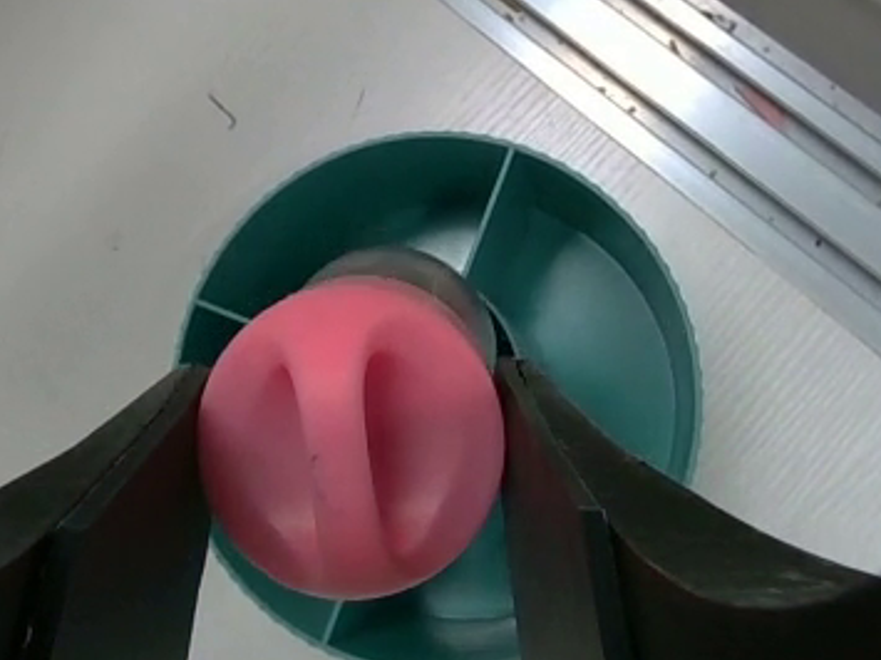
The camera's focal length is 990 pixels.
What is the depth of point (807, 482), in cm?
32.9
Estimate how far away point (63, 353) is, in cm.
40.0
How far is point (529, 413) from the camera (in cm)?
11.9
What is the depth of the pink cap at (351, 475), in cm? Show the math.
Actual span ≈ 4.2 cm
Endpoints: (351, 279), (351, 596)
Span in pixels = 596 − 279 = 317 px
Depth = focal length × actual span ÷ span in pixels = 990 × 4.2 ÷ 317 = 13.1 cm
